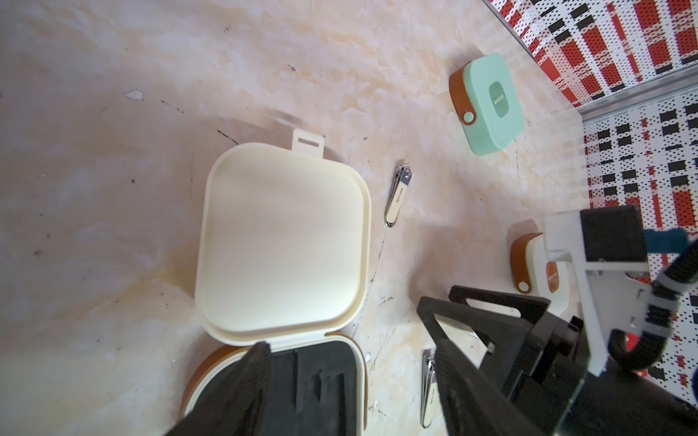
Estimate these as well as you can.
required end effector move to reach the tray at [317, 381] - left by 22 mm / down by 71 mm / forward by 33 mm
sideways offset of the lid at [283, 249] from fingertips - left by 42 mm
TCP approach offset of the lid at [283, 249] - 62 mm
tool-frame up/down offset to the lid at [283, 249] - up by 4 mm
